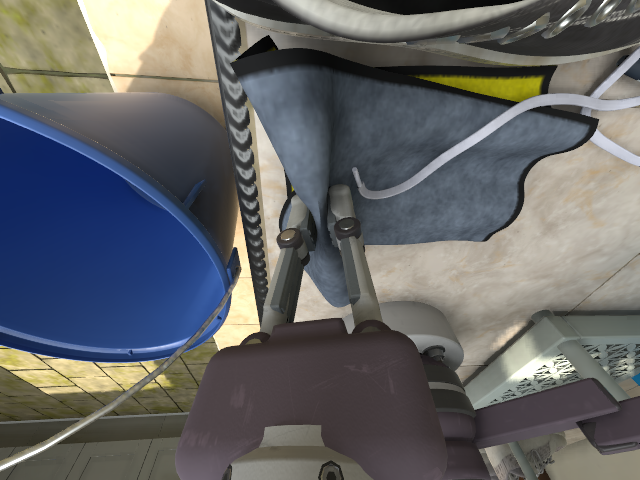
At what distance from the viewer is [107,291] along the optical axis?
0.324 meters

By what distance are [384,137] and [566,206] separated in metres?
0.203

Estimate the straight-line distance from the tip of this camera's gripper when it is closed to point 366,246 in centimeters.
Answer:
11.3

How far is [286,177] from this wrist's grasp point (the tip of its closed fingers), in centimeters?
6.5

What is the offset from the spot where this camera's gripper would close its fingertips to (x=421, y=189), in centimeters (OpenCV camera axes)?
(7.7, -2.6, 5.7)

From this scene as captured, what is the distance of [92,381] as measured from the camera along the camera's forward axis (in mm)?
1307

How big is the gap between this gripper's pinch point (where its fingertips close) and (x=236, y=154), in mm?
87

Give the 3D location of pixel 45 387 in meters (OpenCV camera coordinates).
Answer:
(-1.510, 0.811, 1.317)

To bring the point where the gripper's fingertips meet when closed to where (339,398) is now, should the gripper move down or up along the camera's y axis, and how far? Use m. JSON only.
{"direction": "down", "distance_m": 0.045}

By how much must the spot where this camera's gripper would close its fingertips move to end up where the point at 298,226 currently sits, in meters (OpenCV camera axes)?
(-0.011, 0.007, -0.015)

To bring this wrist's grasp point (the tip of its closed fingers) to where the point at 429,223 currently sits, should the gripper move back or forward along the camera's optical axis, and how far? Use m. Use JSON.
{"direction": "forward", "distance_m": 0.067}

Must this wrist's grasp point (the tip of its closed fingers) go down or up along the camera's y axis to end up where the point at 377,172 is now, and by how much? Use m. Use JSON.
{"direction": "up", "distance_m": 0.034}

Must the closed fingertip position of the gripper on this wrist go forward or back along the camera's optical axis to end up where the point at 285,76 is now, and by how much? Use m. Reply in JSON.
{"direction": "back", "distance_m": 0.045}

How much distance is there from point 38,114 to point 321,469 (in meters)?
0.210

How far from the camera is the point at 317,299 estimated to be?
10.91 inches

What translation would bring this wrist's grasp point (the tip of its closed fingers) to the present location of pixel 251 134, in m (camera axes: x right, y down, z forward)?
(-0.048, -0.059, 0.034)

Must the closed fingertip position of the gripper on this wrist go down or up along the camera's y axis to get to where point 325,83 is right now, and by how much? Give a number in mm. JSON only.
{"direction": "up", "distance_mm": 49}

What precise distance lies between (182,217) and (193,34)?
0.943 ft

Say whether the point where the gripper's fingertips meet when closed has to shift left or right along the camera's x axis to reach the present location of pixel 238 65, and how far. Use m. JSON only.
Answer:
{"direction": "left", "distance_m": 0.030}

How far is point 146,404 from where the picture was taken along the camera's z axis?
1550 mm
